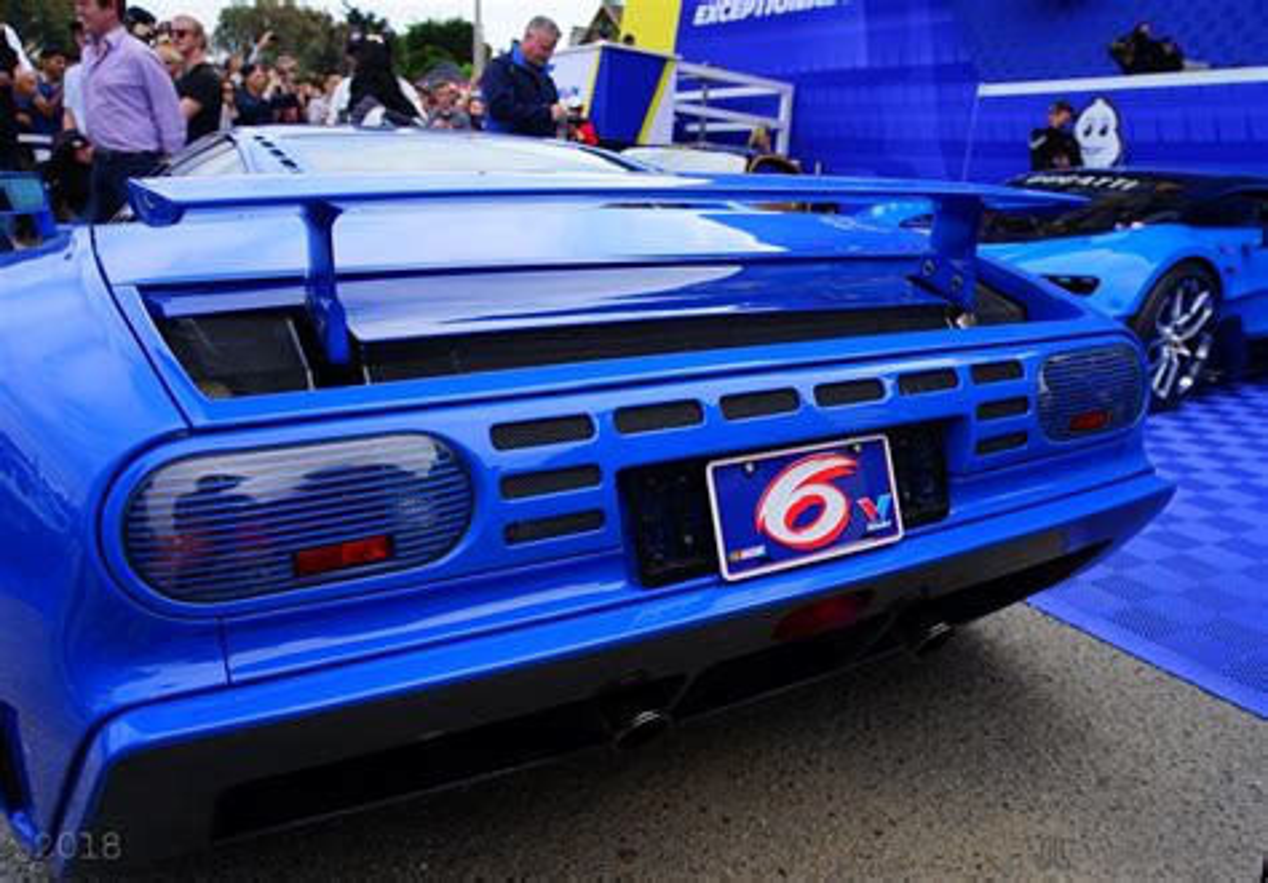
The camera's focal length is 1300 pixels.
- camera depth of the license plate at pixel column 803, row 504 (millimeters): 1982
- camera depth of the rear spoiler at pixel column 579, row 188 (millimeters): 1919
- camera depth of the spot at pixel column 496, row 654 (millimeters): 1736
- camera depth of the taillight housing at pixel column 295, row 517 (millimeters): 1645
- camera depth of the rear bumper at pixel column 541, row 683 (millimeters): 1788
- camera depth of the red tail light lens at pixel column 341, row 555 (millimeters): 1674
